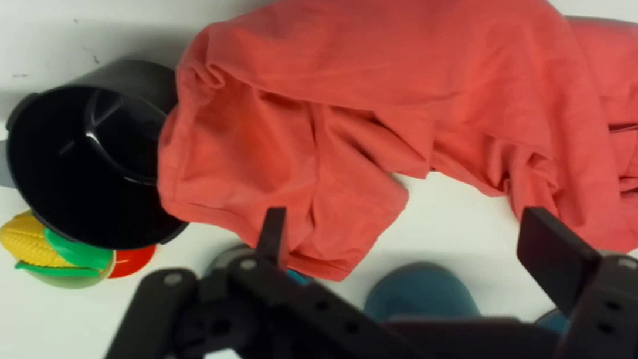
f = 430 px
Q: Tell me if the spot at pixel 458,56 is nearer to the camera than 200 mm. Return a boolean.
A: false
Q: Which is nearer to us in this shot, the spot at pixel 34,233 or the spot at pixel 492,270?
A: The spot at pixel 34,233.
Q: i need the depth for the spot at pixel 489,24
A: Its depth is about 289 mm.
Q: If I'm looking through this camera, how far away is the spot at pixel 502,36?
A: 291 mm, roughly.
